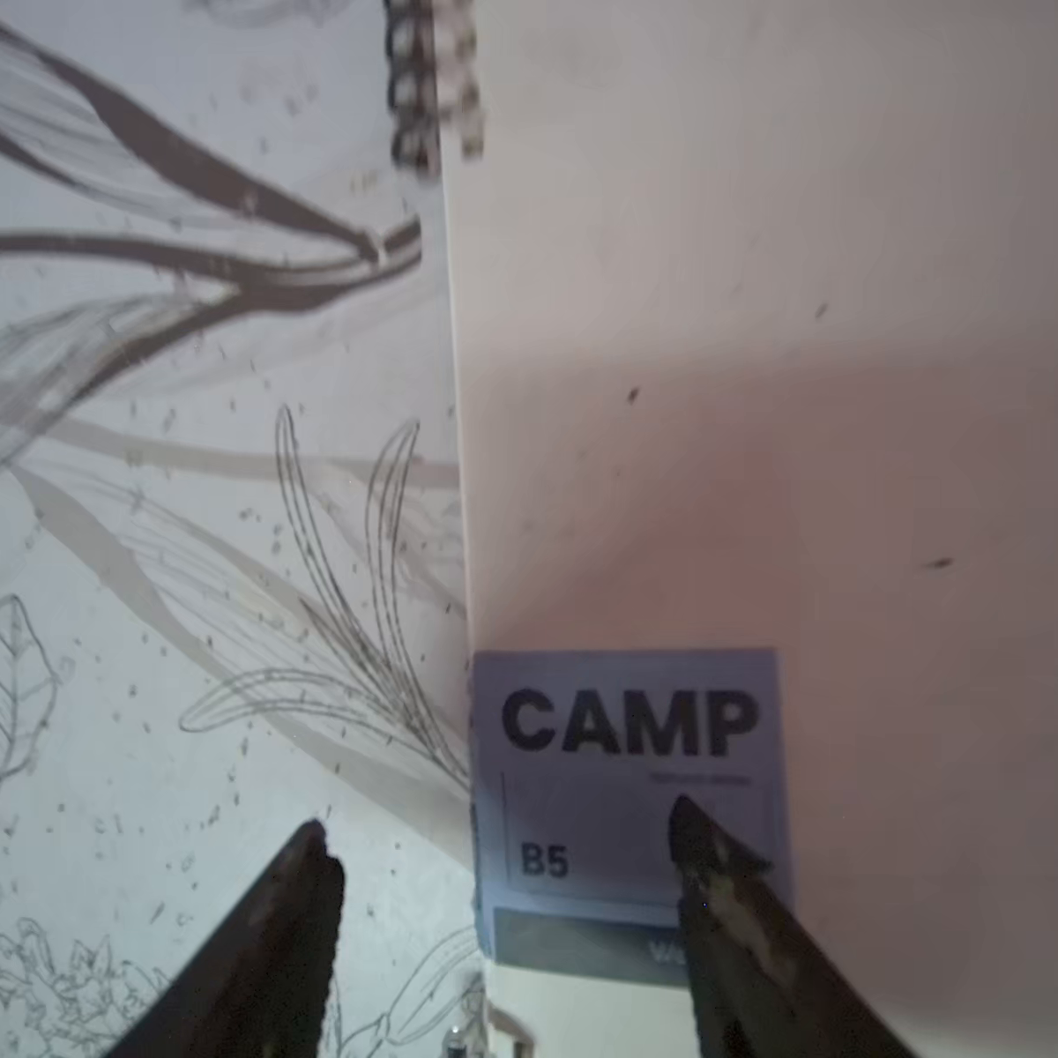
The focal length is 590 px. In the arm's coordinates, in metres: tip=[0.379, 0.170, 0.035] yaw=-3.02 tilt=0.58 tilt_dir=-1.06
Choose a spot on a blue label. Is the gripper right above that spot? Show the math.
Blue label: pixel (626, 787)
Where the gripper would land: (533, 808)
Offset right in the picture ≈ 0.018 m
Offset up in the picture ≈ 0.005 m
Picture right, in the arm's axes = (cos(yaw), sin(yaw)) = (cos(-3.02), sin(-3.02)) = (-0.993, -0.121)
Picture up, in the arm's axes = (-sin(yaw), cos(yaw)) = (0.121, -0.993)
Move = offset right × picture right + offset up × picture up = 0.018 × (-0.993, -0.121) + 0.005 × (0.121, -0.993) = (-0.017, -0.007) m
Goal = tip + move = (0.379, 0.170) + (-0.017, -0.007) = (0.362, 0.163) m
Length of the move = √((-0.017)² + (-0.007)²) = 0.018 m
Lined up (within 0.02 m)? 0.018 < 0.02, so yes
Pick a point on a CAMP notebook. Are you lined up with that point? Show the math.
CAMP notebook: pixel (863, 365)
Where the gripper would land: (533, 808)
Offset right in the picture ≈ 0.061 m
Offset up in the picture ≈ 0.077 m
Picture right, in the arm's axes = (cos(yaw), sin(yaw)) = (cos(-3.02), sin(-3.02)) = (-0.993, -0.121)
Picture up, in the arm's axes = (-sin(yaw), cos(yaw)) = (0.121, -0.993)
Move = offset right × picture right + offset up × picture up = 0.061 × (-0.993, -0.121) + 0.077 × (0.121, -0.993) = (-0.051, -0.084) m
Goal = tip + move = (0.379, 0.170) + (-0.051, -0.084) = (0.328, 0.086) m
Length of the move = √((-0.051)² + (-0.084)²) = 0.098 m
Lined up (within 0.02 m)? 0.098 ≥ 0.02, so no
